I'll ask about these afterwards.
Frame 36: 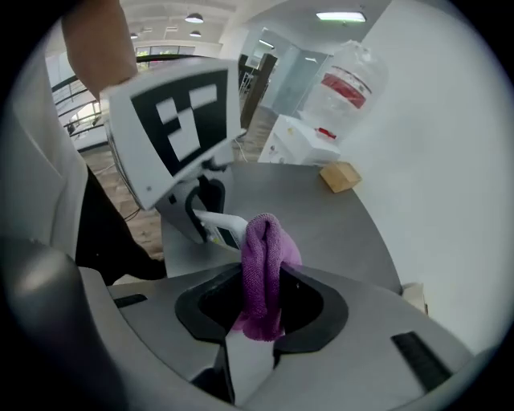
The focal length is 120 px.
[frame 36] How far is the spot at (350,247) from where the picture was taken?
32.3 cm
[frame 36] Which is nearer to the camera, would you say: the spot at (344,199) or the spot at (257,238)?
the spot at (257,238)
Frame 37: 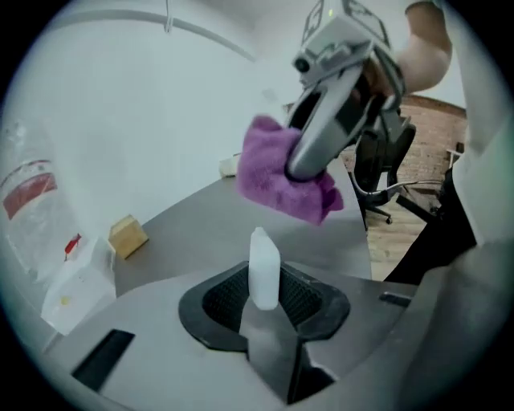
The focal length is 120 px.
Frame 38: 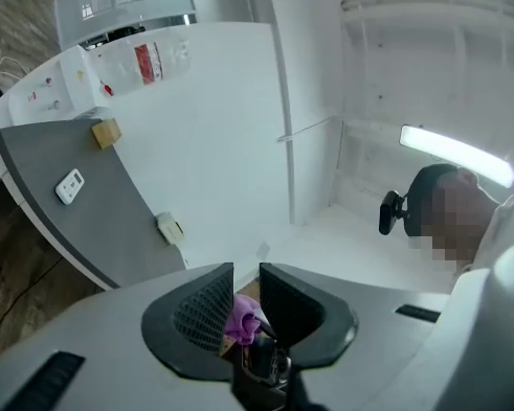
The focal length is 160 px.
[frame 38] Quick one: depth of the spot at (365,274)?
177.5 cm
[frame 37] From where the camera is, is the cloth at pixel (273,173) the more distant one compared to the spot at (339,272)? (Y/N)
N
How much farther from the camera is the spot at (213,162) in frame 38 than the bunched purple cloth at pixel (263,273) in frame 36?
102.5 cm
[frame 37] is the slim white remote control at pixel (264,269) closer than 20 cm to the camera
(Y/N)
Y
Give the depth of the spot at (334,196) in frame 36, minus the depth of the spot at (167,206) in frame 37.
-11.6 cm
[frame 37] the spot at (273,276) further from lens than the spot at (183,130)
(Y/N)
N
